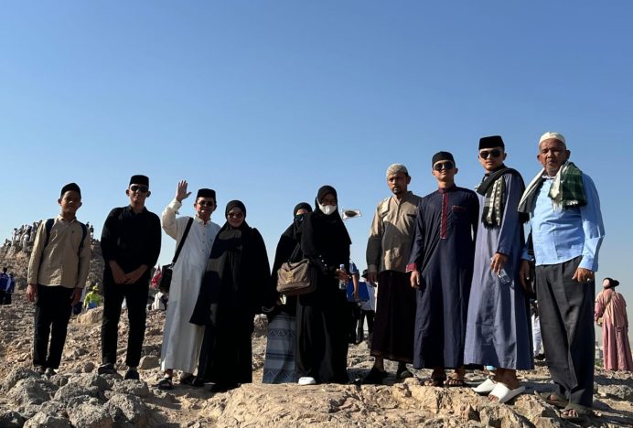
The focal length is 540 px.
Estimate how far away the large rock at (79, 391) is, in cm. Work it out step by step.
Edge pixels: (53, 396), (98, 388)
Real size ≈ 34.9 cm
Size in pixels = sqrt((98 - 53)^2 + (396 - 388)^2) = 46 px
Distance from the camera = focal length * real size / size in pixels = 540 * 34.9 / 46 = 409.7 cm
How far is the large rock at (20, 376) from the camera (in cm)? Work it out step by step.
Edge pixels: (0, 387), (35, 371)
Real size ≈ 33.6 cm
Size in pixels = sqrt((35 - 0)^2 + (387 - 371)^2) = 38 px
Distance from the camera = focal length * real size / size in pixels = 540 * 33.6 / 38 = 477.5 cm
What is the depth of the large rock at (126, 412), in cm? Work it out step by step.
Edge pixels: (109, 410), (146, 410)
Real size ≈ 26.8 cm
Size in pixels = 146 - 109 = 37 px
Distance from the camera = focal length * real size / size in pixels = 540 * 26.8 / 37 = 391.1 cm
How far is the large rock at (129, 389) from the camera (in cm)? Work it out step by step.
Edge pixels: (114, 383), (150, 391)
Real size ≈ 30.9 cm
Size in pixels = sqrt((150 - 114)^2 + (391 - 383)^2) = 37 px
Distance from the camera = focal length * real size / size in pixels = 540 * 30.9 / 37 = 451.0 cm
